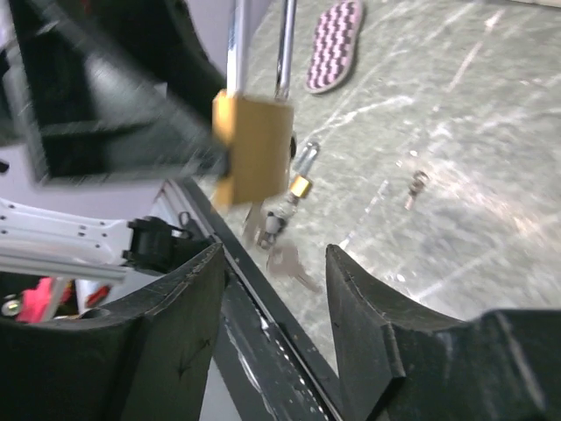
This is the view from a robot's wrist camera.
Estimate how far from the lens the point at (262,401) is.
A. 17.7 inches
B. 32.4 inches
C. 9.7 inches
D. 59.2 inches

A. 17.7 inches

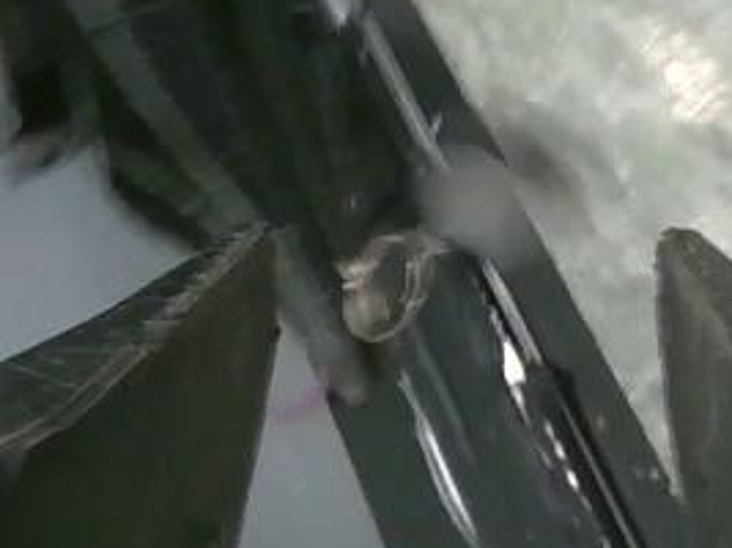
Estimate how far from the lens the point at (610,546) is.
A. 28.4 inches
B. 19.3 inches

B. 19.3 inches

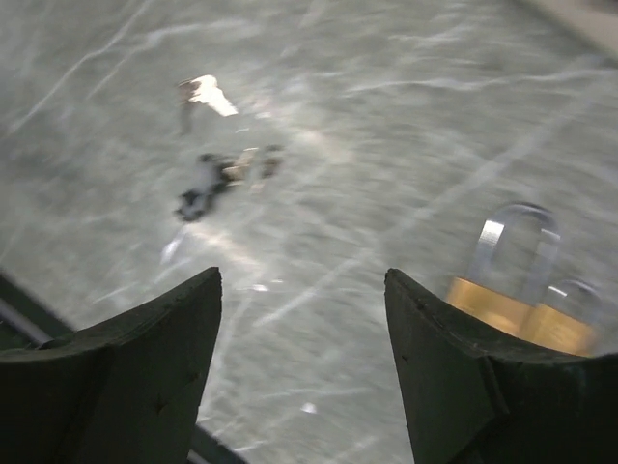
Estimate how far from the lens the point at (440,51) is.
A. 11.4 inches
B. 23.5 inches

A. 11.4 inches

